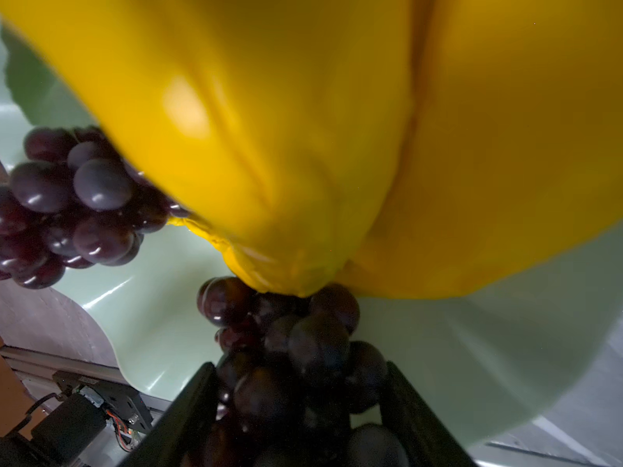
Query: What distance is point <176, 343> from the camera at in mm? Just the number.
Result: 151
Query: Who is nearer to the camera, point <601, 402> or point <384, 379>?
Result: point <384, 379>
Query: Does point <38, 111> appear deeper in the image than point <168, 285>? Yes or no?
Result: no
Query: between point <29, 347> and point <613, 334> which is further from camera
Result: point <29, 347>
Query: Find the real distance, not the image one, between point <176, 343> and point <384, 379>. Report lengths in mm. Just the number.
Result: 122
